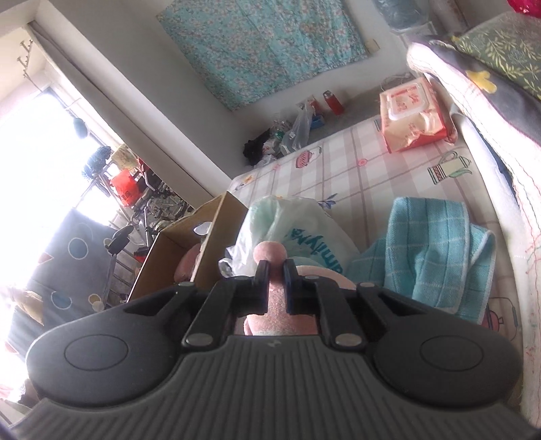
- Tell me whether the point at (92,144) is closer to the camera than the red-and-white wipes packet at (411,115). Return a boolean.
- False
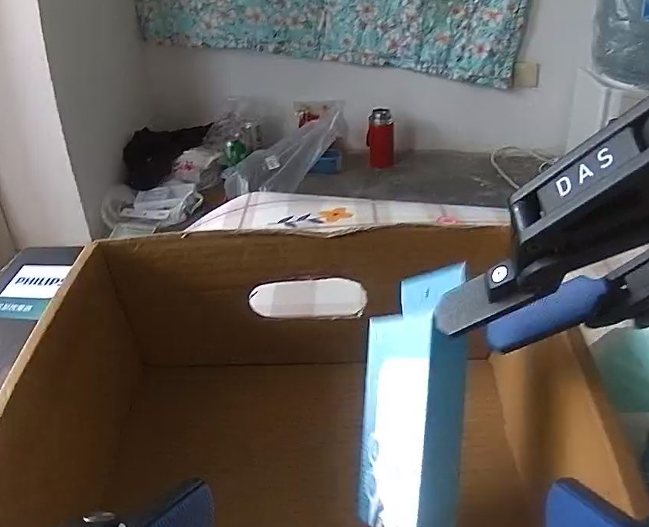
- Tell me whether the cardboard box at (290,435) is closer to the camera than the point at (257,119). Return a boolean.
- True
